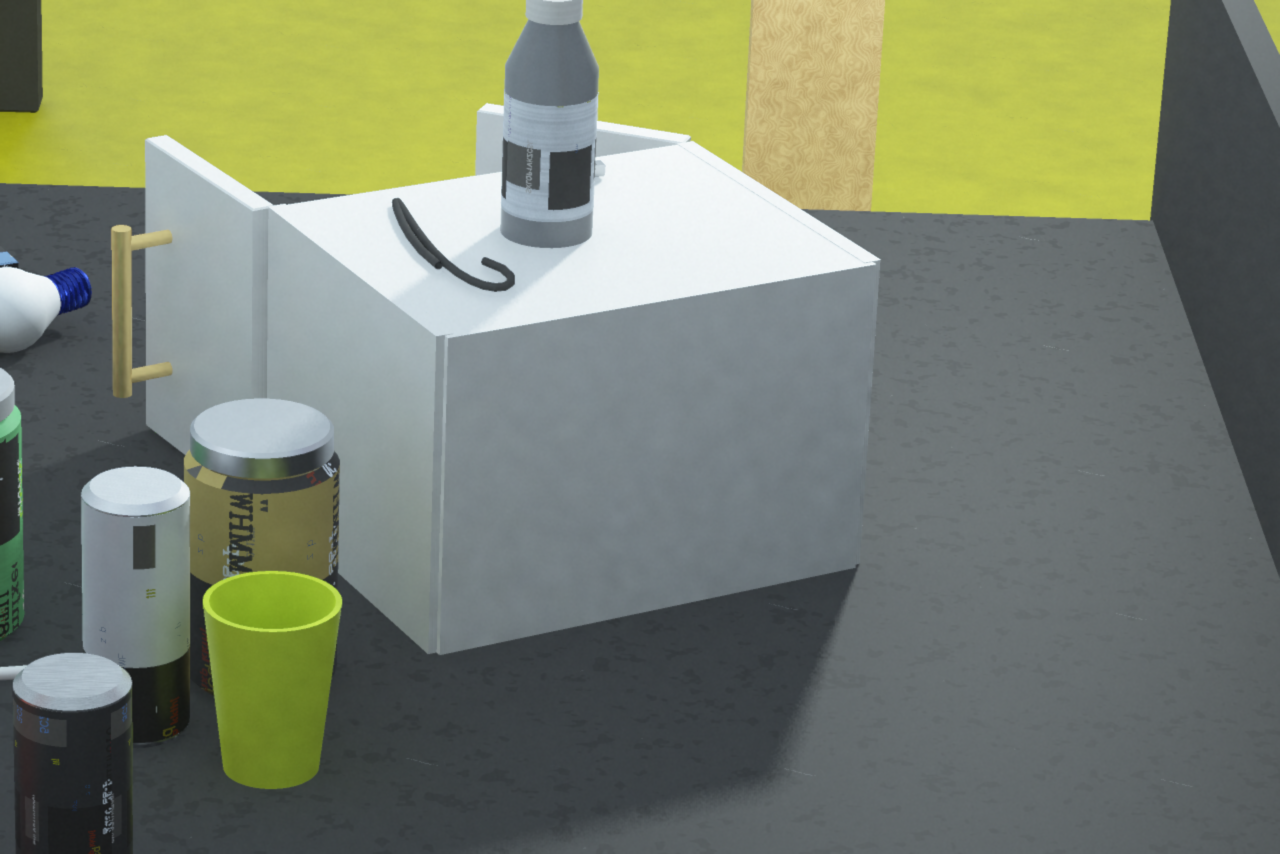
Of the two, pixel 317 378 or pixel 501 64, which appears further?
pixel 501 64

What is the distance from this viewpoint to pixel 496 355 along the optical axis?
7.340 feet

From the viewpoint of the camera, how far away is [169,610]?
7.068ft

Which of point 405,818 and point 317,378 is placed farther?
point 317,378

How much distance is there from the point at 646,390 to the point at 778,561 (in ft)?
0.48

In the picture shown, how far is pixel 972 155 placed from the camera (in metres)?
4.97

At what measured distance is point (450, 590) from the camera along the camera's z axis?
2278mm

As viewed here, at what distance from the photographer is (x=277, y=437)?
2191mm

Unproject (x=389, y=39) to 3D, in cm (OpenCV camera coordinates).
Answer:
(-30.2, -46.7, 526.5)

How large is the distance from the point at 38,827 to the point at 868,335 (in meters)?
0.60

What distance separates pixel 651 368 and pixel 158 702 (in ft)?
1.05

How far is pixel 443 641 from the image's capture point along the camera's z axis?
2288 mm

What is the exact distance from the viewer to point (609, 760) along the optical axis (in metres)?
2.19

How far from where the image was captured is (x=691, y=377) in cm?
230.5

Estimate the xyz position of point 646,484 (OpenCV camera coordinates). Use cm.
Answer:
(0.3, 3.1, 231.6)

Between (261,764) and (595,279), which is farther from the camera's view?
(595,279)

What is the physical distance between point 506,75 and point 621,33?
9.900 ft

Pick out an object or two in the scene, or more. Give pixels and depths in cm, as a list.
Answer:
- can [140, 591]: 214.3 cm
- cup [271, 673]: 211.5 cm
